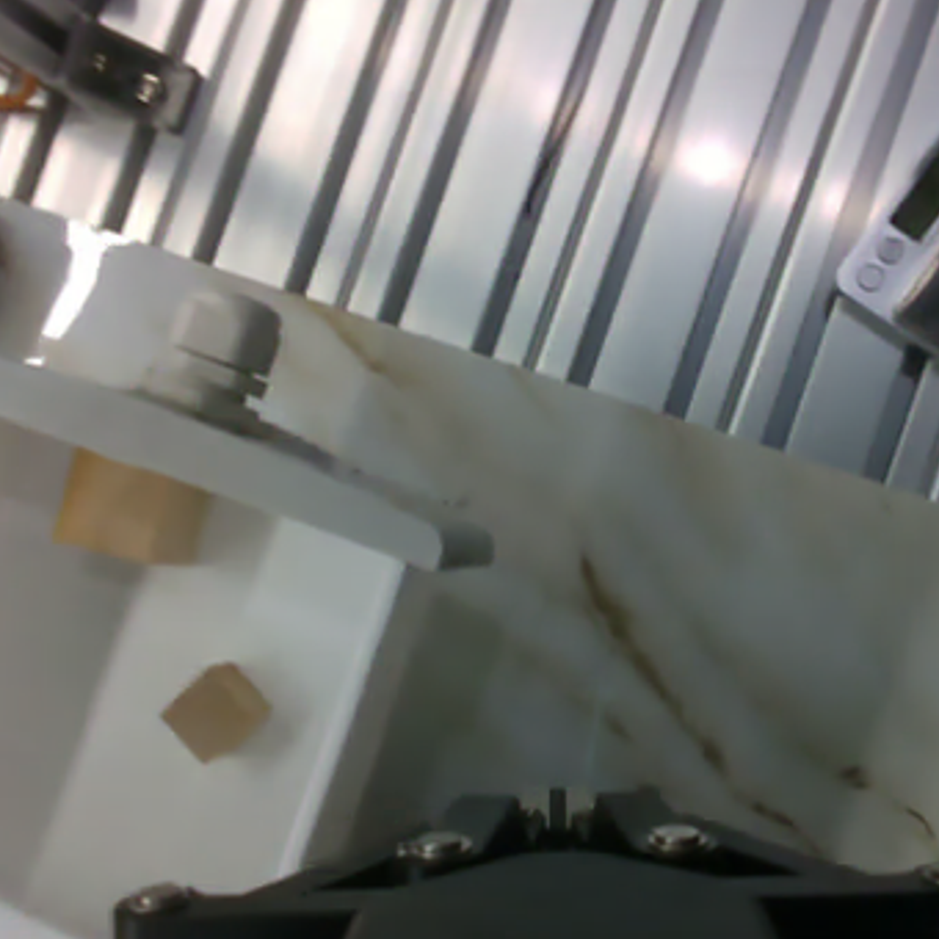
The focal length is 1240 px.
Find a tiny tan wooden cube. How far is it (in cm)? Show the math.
Position in the image: (219, 711)
Edge pixels: (189, 685), (244, 740)
Span in pixels = √((244 - 189)² + (740 - 685)²) = 78 px
Real span ≈ 2.3 cm
Distance from the camera = focal length · real span / span in pixels = 1240 · 2.3 / 78 = 36.6 cm
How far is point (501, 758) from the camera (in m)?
0.481
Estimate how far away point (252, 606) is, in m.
0.382
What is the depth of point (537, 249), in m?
0.492
